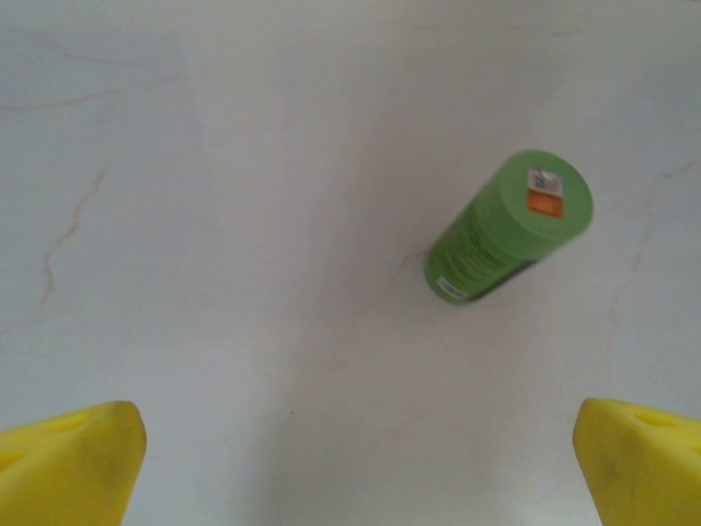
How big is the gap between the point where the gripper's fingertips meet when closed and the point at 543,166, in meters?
0.166

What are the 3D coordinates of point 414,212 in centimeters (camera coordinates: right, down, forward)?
(4.6, -3.6, 31.1)

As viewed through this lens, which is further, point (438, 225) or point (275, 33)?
point (275, 33)

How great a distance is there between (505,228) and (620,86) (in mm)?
314

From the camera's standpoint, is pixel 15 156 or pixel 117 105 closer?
pixel 15 156

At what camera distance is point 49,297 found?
24.6 cm

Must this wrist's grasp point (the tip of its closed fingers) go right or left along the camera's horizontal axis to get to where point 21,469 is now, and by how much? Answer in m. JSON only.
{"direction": "left", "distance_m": 0.051}

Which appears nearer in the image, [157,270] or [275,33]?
[157,270]

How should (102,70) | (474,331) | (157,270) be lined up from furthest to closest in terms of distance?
(102,70), (474,331), (157,270)

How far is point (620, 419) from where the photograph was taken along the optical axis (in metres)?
0.079

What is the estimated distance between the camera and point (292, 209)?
11.58 inches

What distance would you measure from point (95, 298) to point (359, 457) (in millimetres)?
179

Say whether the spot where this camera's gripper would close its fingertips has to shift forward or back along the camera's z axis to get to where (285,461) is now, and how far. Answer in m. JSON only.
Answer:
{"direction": "forward", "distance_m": 0.142}

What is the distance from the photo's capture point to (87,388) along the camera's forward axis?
9.13 inches

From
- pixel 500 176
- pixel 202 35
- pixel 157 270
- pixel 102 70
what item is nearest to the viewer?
pixel 500 176

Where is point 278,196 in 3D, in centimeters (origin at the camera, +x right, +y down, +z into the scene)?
(-5.0, -4.5, 29.6)

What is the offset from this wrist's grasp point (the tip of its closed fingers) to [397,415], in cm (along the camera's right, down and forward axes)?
(2.6, 5.6, 16.2)

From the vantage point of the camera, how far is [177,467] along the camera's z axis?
0.226 metres

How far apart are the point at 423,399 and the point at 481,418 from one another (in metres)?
0.038

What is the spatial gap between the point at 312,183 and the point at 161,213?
0.102m

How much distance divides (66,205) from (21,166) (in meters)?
0.041

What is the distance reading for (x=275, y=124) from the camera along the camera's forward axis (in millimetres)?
318

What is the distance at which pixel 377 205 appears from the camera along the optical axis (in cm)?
30.7

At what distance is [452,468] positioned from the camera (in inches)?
9.85

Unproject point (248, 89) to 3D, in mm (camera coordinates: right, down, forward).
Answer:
(-78, -131, 326)

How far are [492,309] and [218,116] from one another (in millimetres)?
237

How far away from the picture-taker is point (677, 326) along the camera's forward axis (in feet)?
1.033
